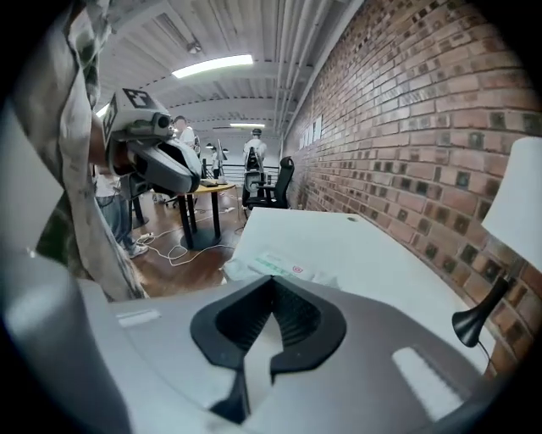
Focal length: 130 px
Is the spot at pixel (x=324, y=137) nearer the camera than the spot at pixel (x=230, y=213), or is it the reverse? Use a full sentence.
Checking the spot at pixel (x=324, y=137) against the spot at pixel (x=230, y=213), the one with less depth is the spot at pixel (x=324, y=137).
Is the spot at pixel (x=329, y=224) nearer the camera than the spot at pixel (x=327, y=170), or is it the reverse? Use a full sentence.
Checking the spot at pixel (x=329, y=224) against the spot at pixel (x=327, y=170), the one with less depth is the spot at pixel (x=329, y=224).
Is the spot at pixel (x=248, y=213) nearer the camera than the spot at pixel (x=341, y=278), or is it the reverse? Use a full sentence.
Checking the spot at pixel (x=248, y=213) against the spot at pixel (x=341, y=278), the one with less depth is the spot at pixel (x=341, y=278).
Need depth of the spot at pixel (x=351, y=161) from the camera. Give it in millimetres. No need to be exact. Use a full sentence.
Looking through the camera, the spot at pixel (x=351, y=161) is about 743 mm away.
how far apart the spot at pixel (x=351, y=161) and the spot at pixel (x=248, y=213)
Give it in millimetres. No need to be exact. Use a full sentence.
The distance from the spot at pixel (x=351, y=161) to the spot at pixel (x=248, y=213) is 2177 mm.
